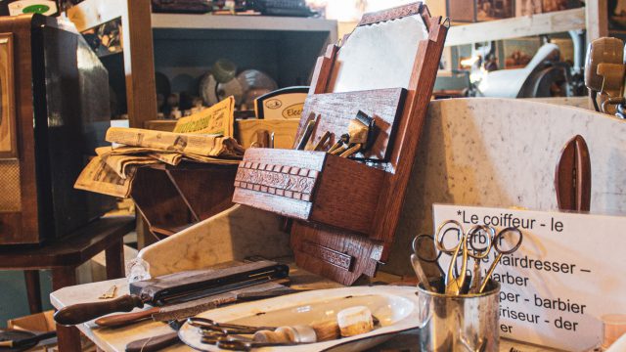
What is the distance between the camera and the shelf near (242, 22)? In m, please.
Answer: About 3.476 m.
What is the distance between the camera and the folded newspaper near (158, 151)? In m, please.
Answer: About 2.069 m.
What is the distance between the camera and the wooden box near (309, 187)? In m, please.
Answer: About 1.632 m.
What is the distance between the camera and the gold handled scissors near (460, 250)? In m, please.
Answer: About 1.446 m.
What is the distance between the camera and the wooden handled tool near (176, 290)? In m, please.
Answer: About 1.657 m.
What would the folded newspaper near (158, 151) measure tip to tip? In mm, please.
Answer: About 338 mm.
